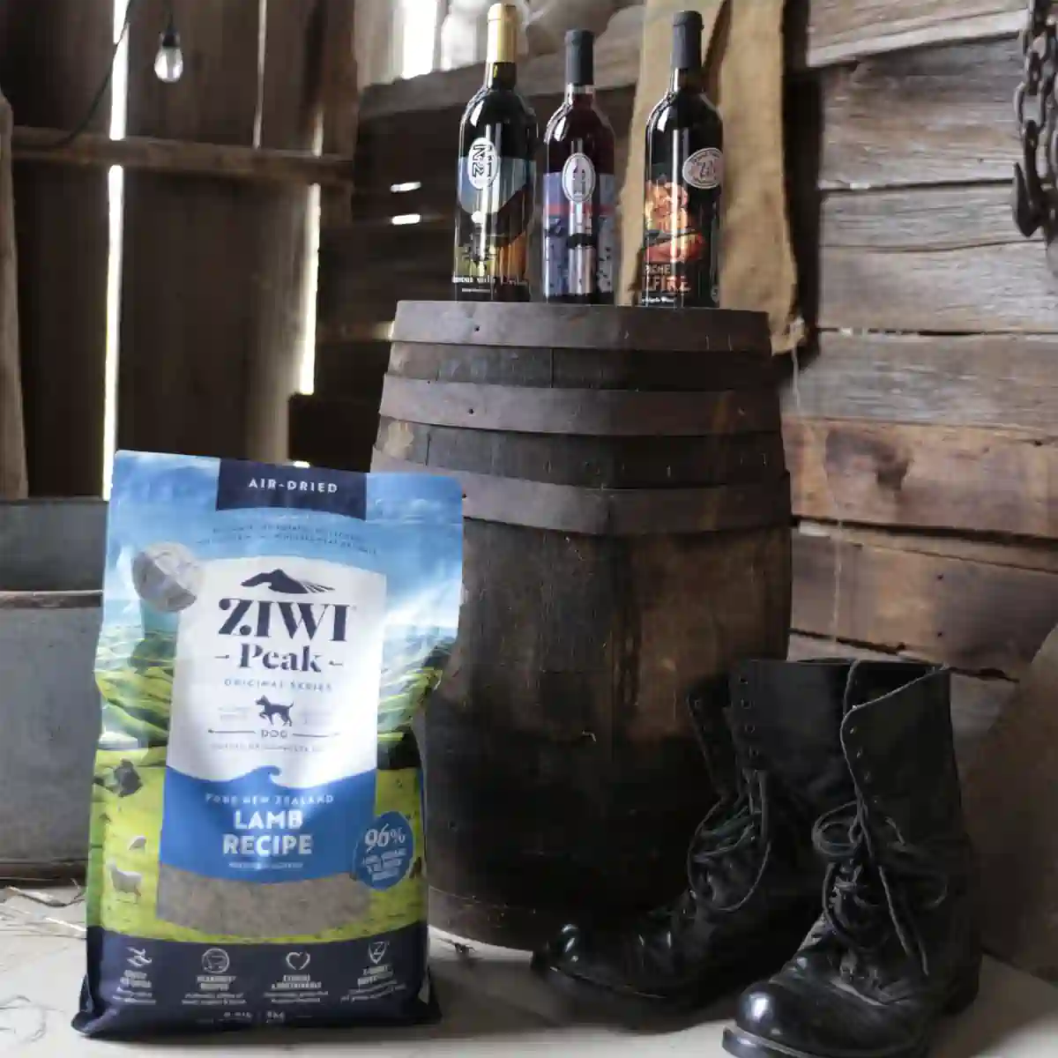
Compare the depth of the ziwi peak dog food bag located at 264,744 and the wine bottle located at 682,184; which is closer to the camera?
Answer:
The ziwi peak dog food bag
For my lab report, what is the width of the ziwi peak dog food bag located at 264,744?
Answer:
0.26 meters
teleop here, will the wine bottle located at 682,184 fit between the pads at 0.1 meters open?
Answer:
Yes
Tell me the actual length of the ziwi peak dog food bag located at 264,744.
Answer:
0.45 meters
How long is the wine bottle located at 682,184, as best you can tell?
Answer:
0.28 meters
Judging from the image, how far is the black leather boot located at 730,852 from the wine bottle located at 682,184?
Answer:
0.63 meters
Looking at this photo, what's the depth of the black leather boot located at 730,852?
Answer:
1.92 meters
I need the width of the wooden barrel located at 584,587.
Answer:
0.38 meters
